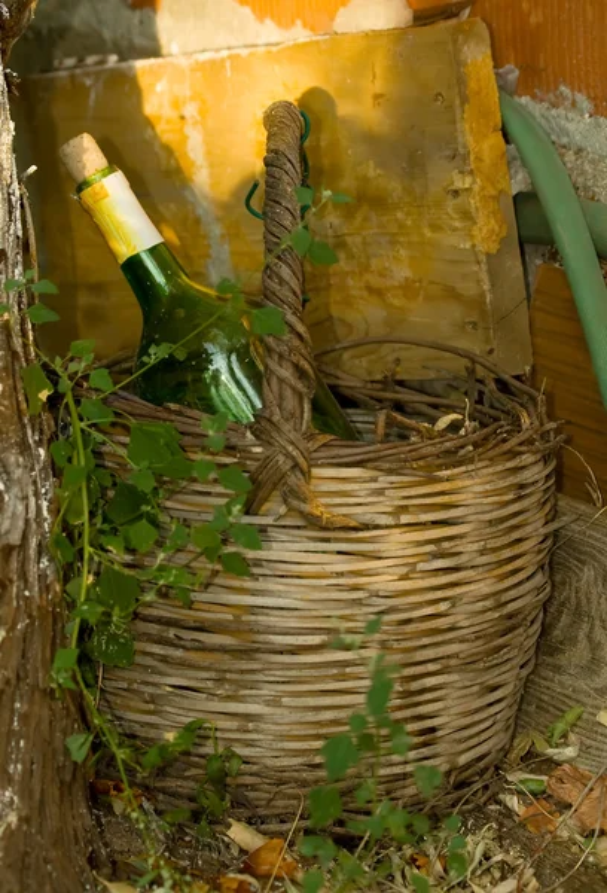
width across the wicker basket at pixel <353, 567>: 26.2 cm
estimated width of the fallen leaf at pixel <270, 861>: 2.9 cm
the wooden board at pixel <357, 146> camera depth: 117.7 cm
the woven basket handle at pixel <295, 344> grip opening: 2.3 cm
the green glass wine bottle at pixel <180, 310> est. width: 6.6 cm
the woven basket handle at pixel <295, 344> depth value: 90.9 cm
